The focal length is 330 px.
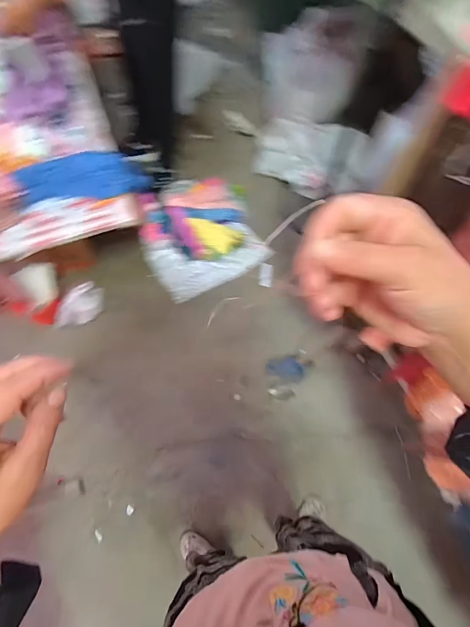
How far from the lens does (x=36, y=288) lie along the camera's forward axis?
1327 millimetres

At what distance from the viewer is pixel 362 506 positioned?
110.0 cm

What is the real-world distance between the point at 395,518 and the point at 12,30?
6.528ft

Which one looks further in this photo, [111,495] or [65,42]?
[65,42]

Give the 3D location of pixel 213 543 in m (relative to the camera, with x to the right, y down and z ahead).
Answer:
(-0.076, 0.776, 1.034)

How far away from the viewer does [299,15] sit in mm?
1781

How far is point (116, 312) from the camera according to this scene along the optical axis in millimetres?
1522

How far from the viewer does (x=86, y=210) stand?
94.4 centimetres

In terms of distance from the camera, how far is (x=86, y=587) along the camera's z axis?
37.89 inches

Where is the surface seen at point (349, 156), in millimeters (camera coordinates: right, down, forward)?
(491, -663, 1576)

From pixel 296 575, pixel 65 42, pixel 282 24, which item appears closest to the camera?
pixel 296 575

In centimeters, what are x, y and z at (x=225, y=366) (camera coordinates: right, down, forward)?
(-4.3, 21.4, 127.4)

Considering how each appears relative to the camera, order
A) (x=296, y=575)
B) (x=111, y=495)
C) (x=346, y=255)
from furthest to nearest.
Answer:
(x=111, y=495)
(x=296, y=575)
(x=346, y=255)

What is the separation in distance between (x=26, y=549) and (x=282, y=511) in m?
0.85

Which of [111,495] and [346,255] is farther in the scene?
[111,495]

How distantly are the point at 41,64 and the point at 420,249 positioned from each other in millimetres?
1519

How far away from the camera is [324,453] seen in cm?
121.5

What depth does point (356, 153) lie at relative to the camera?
161.0 cm

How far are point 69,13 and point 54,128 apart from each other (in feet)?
4.68

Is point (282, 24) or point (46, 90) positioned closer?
point (46, 90)

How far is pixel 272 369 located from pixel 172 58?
140.5 cm

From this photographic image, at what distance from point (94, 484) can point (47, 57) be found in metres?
1.50

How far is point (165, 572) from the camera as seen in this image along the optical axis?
38.87 inches
